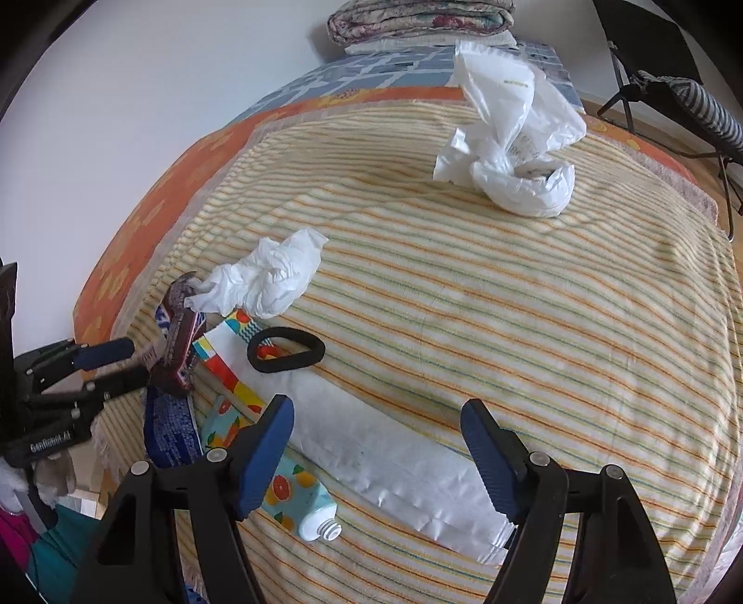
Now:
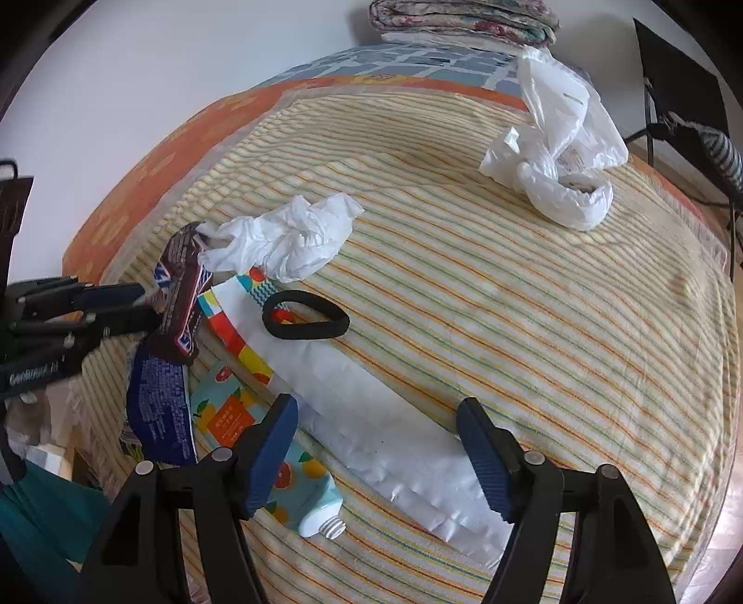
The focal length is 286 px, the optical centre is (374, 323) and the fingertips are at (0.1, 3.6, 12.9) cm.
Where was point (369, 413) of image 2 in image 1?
[349, 428]
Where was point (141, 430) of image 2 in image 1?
[159, 459]
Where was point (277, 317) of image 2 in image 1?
[262, 353]
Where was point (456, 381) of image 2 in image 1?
[428, 390]
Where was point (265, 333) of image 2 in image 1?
[252, 369]
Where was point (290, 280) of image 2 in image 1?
[270, 316]
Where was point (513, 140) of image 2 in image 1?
[460, 141]
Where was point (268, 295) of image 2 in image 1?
[253, 333]
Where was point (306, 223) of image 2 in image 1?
[271, 262]
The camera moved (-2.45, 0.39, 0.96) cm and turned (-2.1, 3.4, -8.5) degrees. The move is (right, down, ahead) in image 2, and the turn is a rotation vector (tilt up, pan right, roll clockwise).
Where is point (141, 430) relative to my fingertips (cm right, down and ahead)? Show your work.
Same point in image 1: (159, 459)
Lens distortion: too large to triangulate
Estimated depth ≈ 11.6 cm
Right of the camera ≈ -13.5 cm
Down from the camera ≈ 6.2 cm
Offset = (right, down, depth) − fingertips = (-13.5, 6.2, 11.6) − (0.1, 3.6, 12.9) = (-13.6, 2.6, -1.3) cm
If I closed now, would that point be between the fingertips? no
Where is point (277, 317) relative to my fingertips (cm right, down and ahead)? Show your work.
Same point in image 1: (262, 353)
Lens distortion: too large to triangulate
Estimated depth ≈ 13.7 cm
Right of the camera ≈ -4.8 cm
Down from the camera ≈ -0.3 cm
Offset = (right, down, depth) − fingertips = (-4.8, -0.3, 13.7) − (0.1, 3.6, 12.9) = (-4.9, -3.9, 0.8) cm
If I closed now, would that point be between the fingertips? no
